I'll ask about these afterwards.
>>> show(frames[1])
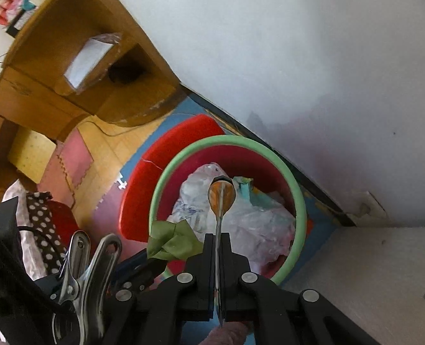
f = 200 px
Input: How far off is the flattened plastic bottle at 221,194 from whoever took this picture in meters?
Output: roughly 0.140 metres
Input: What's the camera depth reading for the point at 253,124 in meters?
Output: roughly 0.613 metres
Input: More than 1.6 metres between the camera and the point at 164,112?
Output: no
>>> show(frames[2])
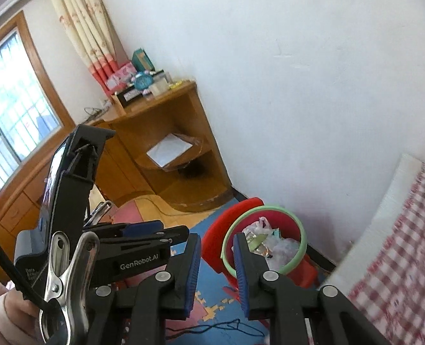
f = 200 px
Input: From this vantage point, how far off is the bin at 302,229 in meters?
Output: roughly 0.484 metres
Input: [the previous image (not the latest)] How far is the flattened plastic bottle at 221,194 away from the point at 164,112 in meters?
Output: roughly 0.890 metres
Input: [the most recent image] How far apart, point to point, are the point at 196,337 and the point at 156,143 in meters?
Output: roughly 1.192 metres
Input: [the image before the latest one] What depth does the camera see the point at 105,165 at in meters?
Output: roughly 1.028 metres
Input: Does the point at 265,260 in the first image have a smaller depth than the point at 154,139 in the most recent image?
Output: yes
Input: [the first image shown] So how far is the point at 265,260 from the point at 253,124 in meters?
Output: roughly 0.449 metres
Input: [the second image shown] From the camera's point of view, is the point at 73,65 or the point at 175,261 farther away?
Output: the point at 73,65
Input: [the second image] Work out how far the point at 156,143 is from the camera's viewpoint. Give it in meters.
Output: roughly 1.284 metres
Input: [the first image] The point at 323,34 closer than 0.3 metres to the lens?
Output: yes
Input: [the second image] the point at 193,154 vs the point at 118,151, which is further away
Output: the point at 118,151
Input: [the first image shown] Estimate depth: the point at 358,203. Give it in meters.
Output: roughly 0.396 metres
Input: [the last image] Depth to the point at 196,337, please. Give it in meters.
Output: roughly 0.719 metres
